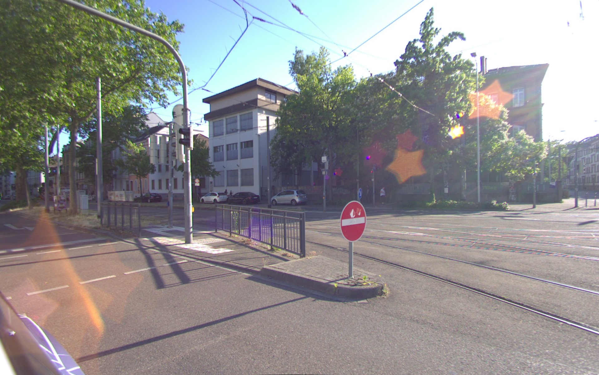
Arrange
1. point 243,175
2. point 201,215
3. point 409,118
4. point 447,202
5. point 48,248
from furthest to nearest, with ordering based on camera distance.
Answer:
1. point 243,175
2. point 409,118
3. point 447,202
4. point 201,215
5. point 48,248

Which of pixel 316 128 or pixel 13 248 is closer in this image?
pixel 13 248

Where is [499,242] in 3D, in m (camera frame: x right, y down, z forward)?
(5.45, 1.46, 8.29)

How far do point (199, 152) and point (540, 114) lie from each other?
40.2m

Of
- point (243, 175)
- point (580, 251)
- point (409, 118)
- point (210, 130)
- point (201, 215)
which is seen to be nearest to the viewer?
point (580, 251)

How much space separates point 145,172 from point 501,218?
5151cm

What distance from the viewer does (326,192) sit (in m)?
34.5

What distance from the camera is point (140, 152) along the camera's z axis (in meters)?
53.9

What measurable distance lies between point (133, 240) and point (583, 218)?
57.9 feet

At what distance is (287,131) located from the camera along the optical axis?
92.1 ft

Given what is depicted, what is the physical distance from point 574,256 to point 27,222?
73.1ft

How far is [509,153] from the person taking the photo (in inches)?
1021

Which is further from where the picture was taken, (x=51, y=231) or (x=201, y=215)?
(x=201, y=215)

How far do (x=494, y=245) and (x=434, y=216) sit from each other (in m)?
8.49

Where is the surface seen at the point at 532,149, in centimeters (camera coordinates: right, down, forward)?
(1902, -288, 2493)

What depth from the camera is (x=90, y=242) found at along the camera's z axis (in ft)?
29.9

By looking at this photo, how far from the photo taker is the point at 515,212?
1772 cm

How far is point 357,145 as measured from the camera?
102 feet

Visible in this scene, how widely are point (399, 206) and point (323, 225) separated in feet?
42.3

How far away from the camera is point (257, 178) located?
41.1 meters

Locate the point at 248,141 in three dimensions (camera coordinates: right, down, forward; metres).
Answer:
(-6.33, -5.97, 42.62)

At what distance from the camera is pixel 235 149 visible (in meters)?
44.3

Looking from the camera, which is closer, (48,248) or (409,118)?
(48,248)
